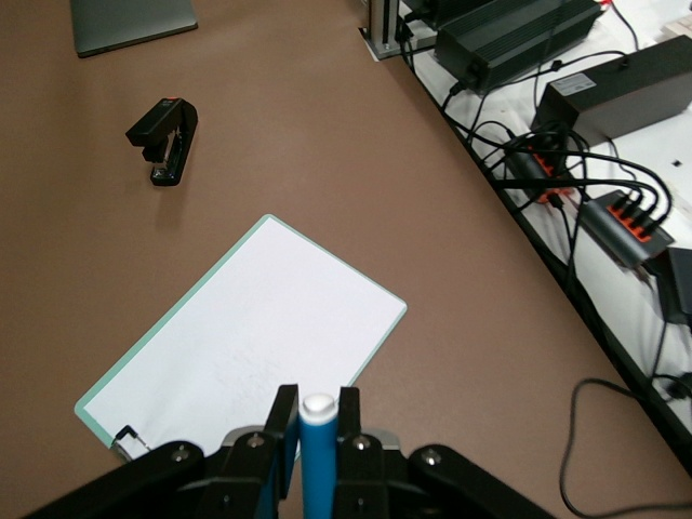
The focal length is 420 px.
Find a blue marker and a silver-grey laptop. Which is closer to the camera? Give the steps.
Blue marker: pixel (318, 413), depth ≈ 14.0 cm
Silver-grey laptop: pixel (106, 26), depth ≈ 74.3 cm
Compare the depths: 14.0 < 74.3
Answer: blue marker
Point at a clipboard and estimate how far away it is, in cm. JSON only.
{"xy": [279, 314], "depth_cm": 48.0}
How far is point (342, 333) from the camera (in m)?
0.467
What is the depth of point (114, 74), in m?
0.695
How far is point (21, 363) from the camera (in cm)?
46.3
